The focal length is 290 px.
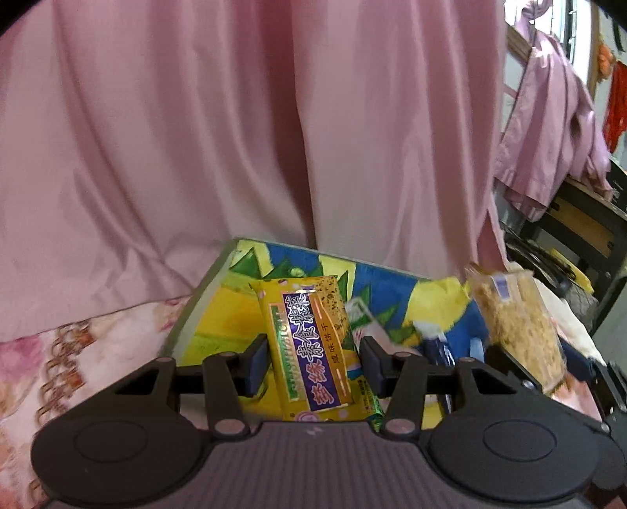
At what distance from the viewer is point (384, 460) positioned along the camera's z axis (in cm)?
4.8

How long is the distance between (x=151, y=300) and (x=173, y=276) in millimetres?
54

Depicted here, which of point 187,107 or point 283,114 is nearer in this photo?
point 187,107

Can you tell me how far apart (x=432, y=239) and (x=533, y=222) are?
22.18 inches

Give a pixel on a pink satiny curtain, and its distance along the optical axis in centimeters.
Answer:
(235,138), 31.8 centimeters

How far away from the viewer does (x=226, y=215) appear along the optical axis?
367mm

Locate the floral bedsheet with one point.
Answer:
(59,352)

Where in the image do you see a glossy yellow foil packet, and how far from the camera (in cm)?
[314, 352], 14.2 cm

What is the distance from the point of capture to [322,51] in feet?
0.777

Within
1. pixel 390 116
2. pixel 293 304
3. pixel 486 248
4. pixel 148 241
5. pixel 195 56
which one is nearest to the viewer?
pixel 293 304

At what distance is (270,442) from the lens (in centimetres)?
5.4

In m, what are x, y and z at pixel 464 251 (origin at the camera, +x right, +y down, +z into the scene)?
(0.219, -0.030, 0.389)

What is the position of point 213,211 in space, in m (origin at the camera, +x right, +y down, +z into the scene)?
(-0.132, -0.079, 0.354)

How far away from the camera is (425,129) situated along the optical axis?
13.03 inches

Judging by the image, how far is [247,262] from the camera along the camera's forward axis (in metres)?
0.398

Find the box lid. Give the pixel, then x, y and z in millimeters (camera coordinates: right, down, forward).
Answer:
(219, 310), at (-110, 44, 319)

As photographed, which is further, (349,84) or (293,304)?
(349,84)

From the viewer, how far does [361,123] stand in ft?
0.998

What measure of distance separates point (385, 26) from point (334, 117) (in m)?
0.137

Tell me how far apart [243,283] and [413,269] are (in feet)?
0.818

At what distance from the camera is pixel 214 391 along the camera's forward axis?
0.073m
